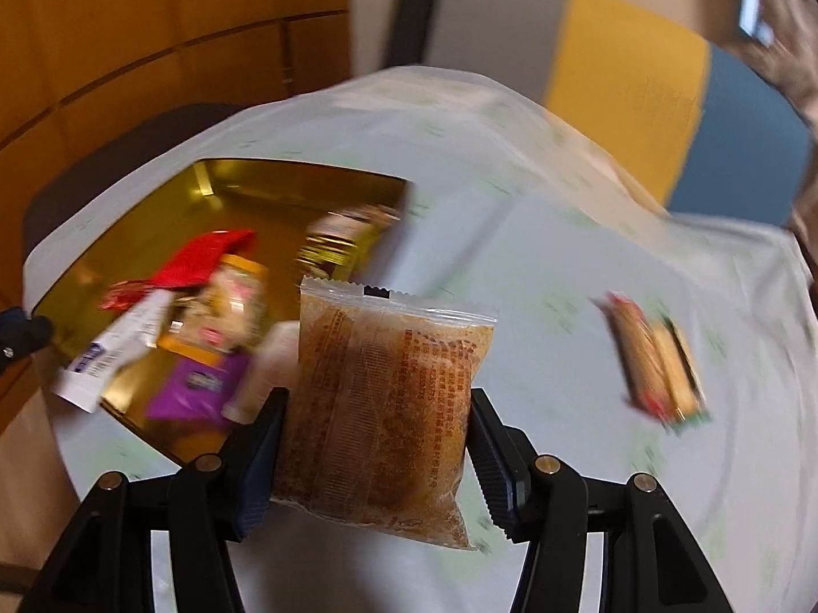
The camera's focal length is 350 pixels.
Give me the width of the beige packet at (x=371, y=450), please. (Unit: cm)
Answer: 5.7 cm
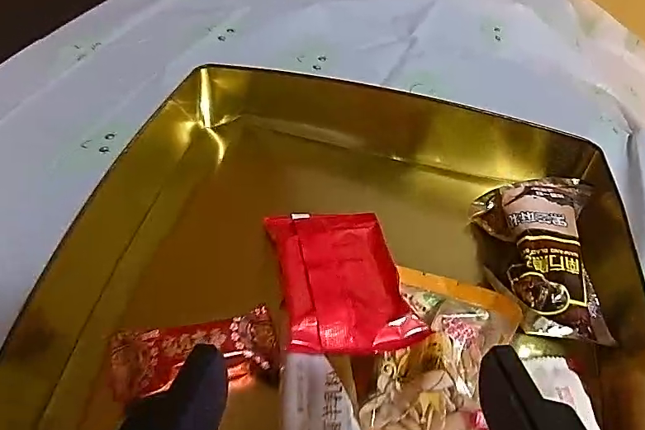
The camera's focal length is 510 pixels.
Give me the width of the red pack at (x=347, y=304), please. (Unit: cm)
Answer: 5.4 cm
